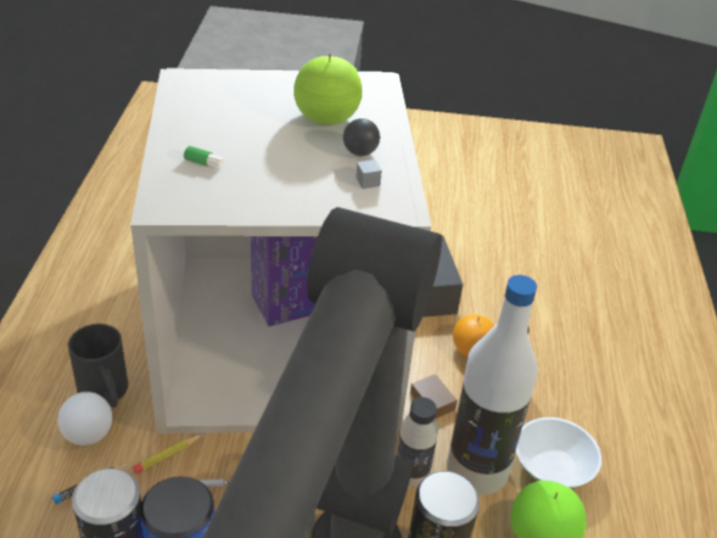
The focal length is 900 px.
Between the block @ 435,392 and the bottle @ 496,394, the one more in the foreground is the bottle.
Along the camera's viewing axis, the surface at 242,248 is 133.5 cm out.
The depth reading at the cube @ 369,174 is 95.4 cm.
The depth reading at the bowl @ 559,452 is 112.0 cm.
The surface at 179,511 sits 89.7 cm from the camera.
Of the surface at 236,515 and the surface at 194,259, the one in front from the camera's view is the surface at 236,515.
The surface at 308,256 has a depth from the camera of 118.5 cm.
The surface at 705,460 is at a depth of 113.1 cm.
